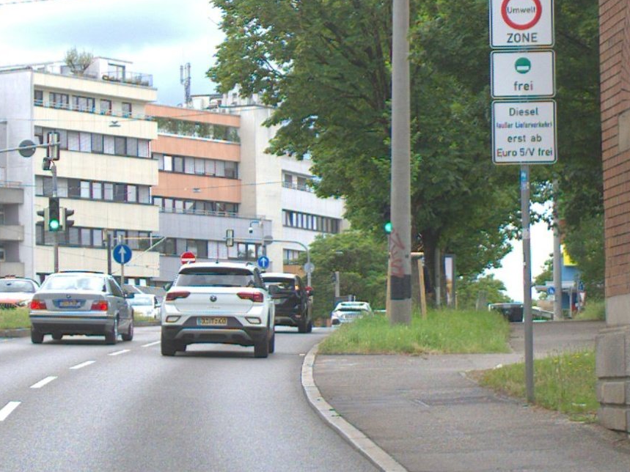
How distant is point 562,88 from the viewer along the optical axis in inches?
933

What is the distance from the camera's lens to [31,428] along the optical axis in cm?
2161

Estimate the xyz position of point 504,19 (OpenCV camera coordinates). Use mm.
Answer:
(2016, -2285, 26888)

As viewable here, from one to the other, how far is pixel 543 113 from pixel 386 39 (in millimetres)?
31725

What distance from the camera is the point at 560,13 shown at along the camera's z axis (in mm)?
23733

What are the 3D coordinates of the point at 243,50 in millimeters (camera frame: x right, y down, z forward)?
(-1603, -4130, 56224)

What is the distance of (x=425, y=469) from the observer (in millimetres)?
17562

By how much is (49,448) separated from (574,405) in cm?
558

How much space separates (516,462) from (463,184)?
37277mm

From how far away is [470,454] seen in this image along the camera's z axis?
1873cm

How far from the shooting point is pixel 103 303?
1828 inches

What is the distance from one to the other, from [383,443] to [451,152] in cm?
3491

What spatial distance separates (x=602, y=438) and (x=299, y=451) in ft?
7.72

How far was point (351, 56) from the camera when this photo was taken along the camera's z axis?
184ft

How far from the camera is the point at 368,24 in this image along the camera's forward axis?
5624cm

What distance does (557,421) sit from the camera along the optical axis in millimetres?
21663

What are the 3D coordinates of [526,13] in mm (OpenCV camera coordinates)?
(1988, -2071, 23755)
